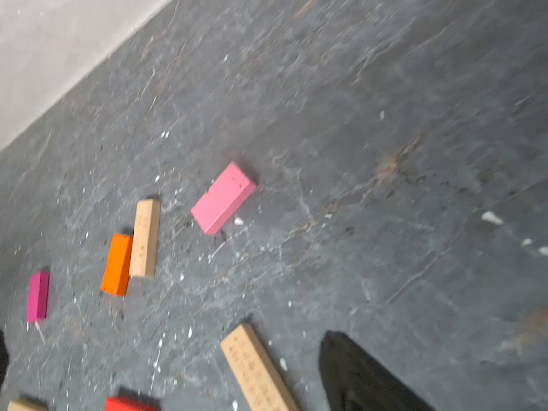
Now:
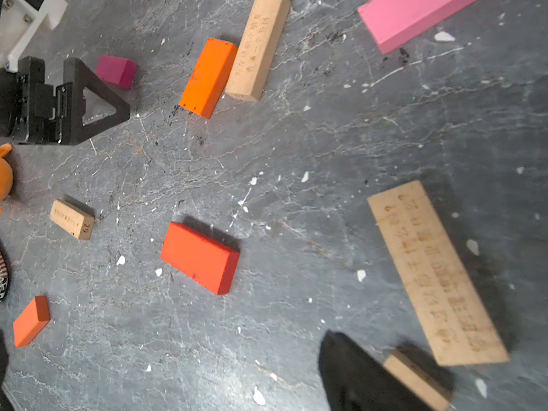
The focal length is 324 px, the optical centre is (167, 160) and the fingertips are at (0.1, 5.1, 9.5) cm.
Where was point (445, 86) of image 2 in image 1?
[246, 253]
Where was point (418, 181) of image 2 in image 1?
[241, 325]
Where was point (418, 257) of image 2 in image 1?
[252, 382]
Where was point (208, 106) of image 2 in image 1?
[121, 286]
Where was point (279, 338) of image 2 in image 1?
out of view
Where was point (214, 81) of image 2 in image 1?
[121, 266]
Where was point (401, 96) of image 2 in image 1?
[227, 262]
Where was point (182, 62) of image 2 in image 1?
[102, 250]
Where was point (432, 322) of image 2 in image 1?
out of view
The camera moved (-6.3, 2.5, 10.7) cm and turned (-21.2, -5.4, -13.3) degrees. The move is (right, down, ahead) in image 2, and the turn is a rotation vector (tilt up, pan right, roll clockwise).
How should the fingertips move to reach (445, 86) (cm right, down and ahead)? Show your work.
In image 1: (246, 253)
Lens distortion: small
Corrected for the turn = (246, 253) rotated by (21.2, 5.4, 13.3) degrees = (265, 151)
Shift in x = 265 - 445 = -180 px
Pixels from centre = 265 - 167 = 98 px
Depth = (focal length * move right - pixels from centre * move ahead) / shift = (324 * (-6.3) - 98 * 10.7) / (-180) = (-2041.2 - 1048.6) / (-180) = -3089.8 / (-180) = 17.2 cm
Right of the camera ~ 14.8 cm
Down from the camera ~ -3.7 cm
From the fingertips = (right, down, depth) - fingertips = (14.8, -3.7, 17.2) - (0.1, 5.1, 9.5) = (14.7, -8.8, 7.7) cm
Would closing now pinch that exact spot? no
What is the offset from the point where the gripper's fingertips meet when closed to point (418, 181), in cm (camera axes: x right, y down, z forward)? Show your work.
In image 1: (241, 325)
Lens distortion: small
Corrected for the turn = (241, 325) rotated by (21.2, 5.4, 13.3) degrees = (240, 210)
Shift in x = 240 - 418 = -178 px
Pixels from centre = 240 - 167 = 73 px
Depth = (focal length * move right - pixels from centre * move ahead) / shift = (324 * (-6.3) - 73 * 10.7) / (-178) = (-2041.2 - 781.1) / (-178) = -2822.3 / (-178) = 15.9 cm
Right of the camera = (x - centre x) * depth / focal length = (418 - 167) * 15.9 / 324 = 12.3 cm
Down from the camera = (y - centre y) * depth / focal length = (181 - 160) * 15.9 / 324 = 1.0 cm
From the fingertips = (right, down, depth) - fingertips = (12.3, 1.0, 15.9) - (0.1, 5.1, 9.5) = (12.2, -4.1, 6.4) cm
Would closing now pinch that exact spot? no
